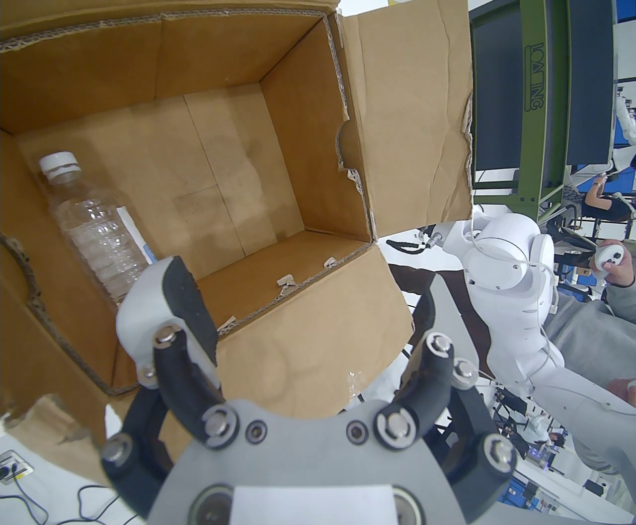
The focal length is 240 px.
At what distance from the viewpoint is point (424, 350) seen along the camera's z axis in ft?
0.262

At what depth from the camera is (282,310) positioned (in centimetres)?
22.7

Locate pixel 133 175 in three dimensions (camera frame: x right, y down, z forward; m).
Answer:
(-0.205, -0.104, 0.269)

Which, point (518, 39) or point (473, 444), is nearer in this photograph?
point (473, 444)

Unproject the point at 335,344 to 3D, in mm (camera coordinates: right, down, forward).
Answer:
(28, 83, 244)

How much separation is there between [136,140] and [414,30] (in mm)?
314

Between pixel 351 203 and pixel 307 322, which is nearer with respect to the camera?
pixel 307 322

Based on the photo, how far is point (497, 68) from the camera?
0.811 meters

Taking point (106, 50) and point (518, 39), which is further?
point (518, 39)

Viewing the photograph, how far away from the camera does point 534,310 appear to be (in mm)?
319

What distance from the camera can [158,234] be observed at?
0.970 feet

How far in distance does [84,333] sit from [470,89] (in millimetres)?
408

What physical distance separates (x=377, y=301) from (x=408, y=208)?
11.9cm

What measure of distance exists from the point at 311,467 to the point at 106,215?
0.932 feet

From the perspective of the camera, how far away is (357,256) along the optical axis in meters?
0.274

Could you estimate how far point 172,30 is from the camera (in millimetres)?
155

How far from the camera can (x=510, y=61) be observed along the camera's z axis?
2.523 feet
